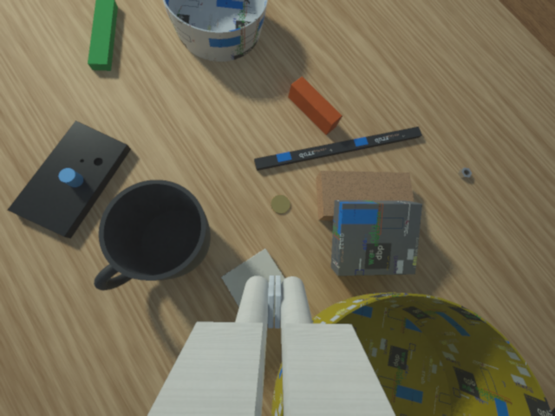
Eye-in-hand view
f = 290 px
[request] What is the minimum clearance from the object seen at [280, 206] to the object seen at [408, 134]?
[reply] 4 centimetres
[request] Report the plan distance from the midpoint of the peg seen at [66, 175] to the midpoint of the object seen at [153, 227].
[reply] 12 centimetres
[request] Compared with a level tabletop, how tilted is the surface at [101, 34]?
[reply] 0°
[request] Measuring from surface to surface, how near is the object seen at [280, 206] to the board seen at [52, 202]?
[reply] 18 centimetres
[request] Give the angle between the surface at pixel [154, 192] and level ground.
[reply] 89°
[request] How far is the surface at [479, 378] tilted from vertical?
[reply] 9°
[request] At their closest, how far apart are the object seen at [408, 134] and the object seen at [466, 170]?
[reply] 7 centimetres
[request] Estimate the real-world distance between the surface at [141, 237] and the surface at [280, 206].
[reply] 16 centimetres
